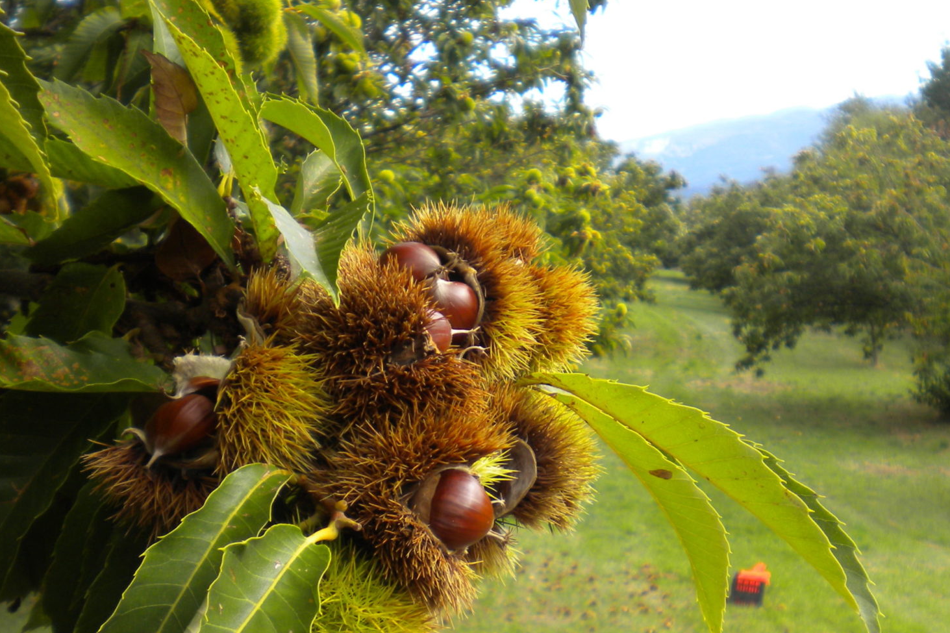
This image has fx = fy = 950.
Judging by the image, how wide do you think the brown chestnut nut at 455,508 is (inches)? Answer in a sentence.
For the brown chestnut nut at 455,508, the width is 1.0 inches.
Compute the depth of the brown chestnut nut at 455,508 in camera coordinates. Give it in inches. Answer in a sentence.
In camera coordinates, the brown chestnut nut at 455,508 has a depth of 14.2 inches.
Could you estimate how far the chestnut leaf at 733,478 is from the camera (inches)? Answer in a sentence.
The distance between the lens and the chestnut leaf at 733,478 is 13.9 inches.
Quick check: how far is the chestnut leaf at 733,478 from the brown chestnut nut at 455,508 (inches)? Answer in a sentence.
The estimated distance from the brown chestnut nut at 455,508 to the chestnut leaf at 733,478 is 4.1 inches.
